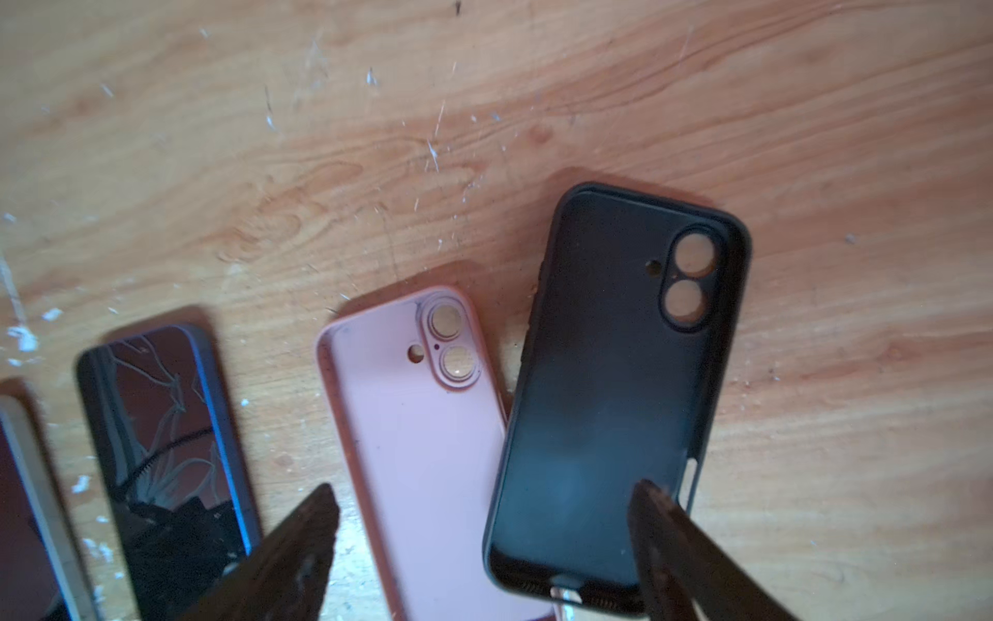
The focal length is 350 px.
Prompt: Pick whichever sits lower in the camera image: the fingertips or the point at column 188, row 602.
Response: The point at column 188, row 602

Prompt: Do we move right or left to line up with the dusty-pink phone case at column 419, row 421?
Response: Left

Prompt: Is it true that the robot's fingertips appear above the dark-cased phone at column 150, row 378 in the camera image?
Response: No

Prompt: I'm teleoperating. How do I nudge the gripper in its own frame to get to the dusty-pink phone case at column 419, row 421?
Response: 0.031 m to the left; 0.027 m down; 0.055 m forward

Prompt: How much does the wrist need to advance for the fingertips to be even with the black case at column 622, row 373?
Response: 0.053 m

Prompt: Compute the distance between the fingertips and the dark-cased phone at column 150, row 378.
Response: 0.177 m

